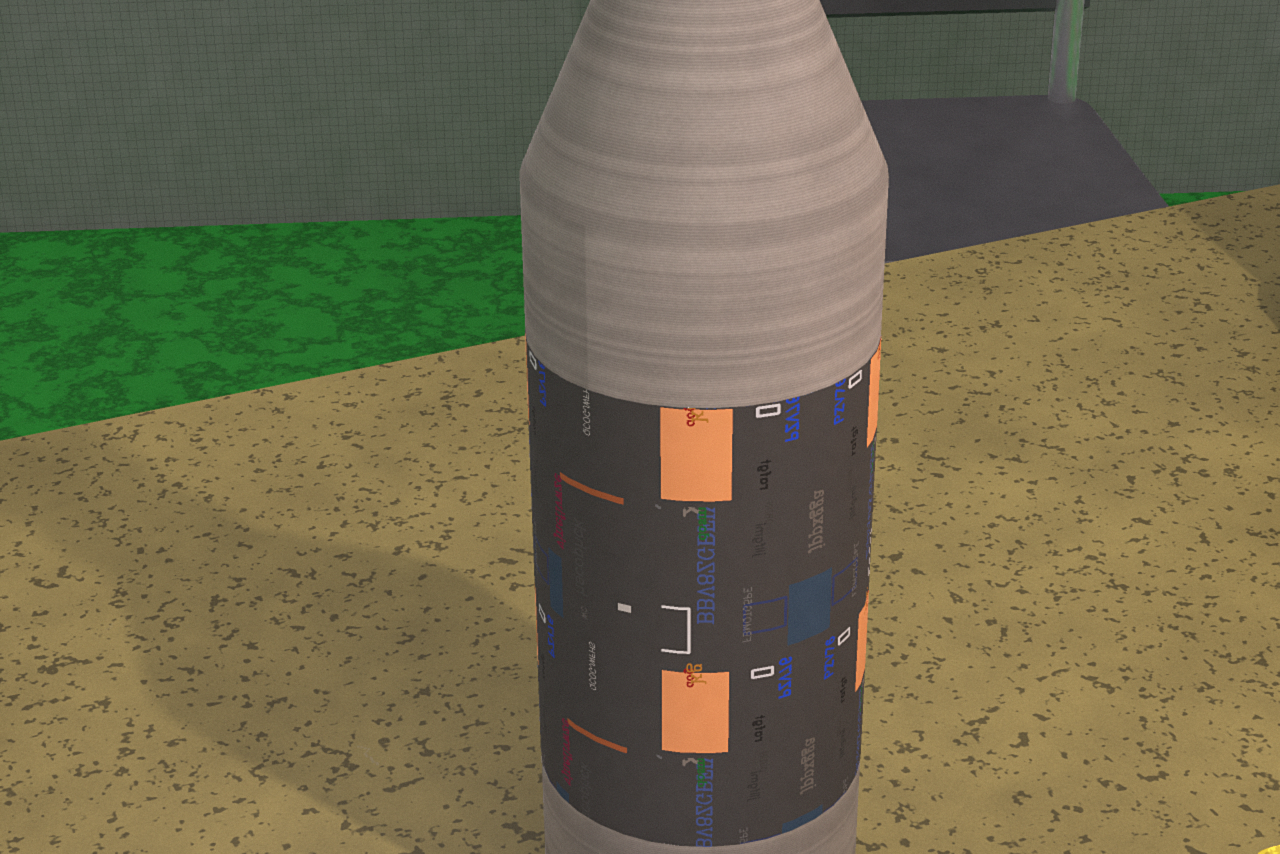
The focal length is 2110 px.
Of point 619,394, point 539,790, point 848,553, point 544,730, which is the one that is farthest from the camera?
point 539,790

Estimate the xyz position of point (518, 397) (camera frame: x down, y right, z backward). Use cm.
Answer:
(-1.1, -4.3, -75.4)

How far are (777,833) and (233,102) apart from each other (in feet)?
8.687

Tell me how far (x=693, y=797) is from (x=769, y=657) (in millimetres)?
39

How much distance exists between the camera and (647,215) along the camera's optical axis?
1.325 feet

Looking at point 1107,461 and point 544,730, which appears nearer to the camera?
point 544,730

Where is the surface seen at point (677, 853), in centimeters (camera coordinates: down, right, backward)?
(9.5, 0.8, -47.2)

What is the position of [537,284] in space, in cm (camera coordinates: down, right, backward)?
(-2.9, -2.1, -43.0)

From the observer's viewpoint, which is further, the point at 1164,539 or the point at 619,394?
the point at 1164,539

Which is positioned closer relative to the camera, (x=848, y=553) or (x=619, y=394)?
(x=619, y=394)

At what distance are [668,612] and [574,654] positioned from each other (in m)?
0.030

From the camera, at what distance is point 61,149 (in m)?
3.007

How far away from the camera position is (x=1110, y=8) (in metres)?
3.013

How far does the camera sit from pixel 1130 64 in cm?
305.5

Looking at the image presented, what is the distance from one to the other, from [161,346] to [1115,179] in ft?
4.297

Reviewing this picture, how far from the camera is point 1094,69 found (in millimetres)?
3055

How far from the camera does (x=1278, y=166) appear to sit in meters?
3.145

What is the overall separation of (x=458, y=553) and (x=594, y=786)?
0.642ft

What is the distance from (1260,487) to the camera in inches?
27.23

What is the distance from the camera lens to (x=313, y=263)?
2.950 meters

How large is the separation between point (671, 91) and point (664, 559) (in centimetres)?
9.8

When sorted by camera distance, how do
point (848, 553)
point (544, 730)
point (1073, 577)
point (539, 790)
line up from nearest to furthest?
1. point (848, 553)
2. point (544, 730)
3. point (539, 790)
4. point (1073, 577)

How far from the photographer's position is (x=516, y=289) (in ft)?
9.401
